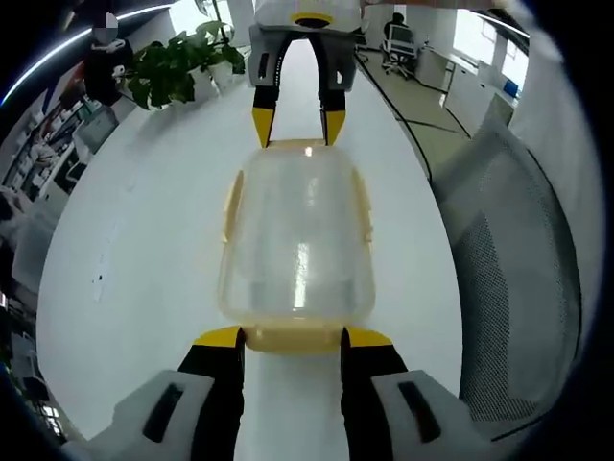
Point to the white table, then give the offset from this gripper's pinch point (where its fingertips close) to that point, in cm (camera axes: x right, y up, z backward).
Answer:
(143,240), offset (-27.3, 3.8, -15.0)

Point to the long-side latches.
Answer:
(364, 206)

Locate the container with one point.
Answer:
(297,240)

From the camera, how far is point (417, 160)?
305mm

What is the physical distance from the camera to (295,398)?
16.4 cm

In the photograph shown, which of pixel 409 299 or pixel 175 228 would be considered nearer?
pixel 409 299

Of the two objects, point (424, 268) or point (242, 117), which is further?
point (242, 117)

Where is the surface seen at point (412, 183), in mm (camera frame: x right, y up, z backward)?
(174, 78, -281)

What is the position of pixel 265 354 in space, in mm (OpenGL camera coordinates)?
(-40, -131, -190)

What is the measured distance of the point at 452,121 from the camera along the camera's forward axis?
1.684 metres

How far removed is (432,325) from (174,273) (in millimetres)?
343

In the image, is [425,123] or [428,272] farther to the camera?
[425,123]

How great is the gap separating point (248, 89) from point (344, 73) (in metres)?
0.519

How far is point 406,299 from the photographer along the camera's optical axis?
0.675ft

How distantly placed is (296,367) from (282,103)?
527 millimetres

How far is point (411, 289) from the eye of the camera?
8.27 inches

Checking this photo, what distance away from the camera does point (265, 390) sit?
0.170 meters

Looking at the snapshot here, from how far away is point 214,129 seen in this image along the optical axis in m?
0.404

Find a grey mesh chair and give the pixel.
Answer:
(518, 279)

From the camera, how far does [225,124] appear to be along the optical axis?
0.407 metres

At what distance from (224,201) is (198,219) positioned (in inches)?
1.99
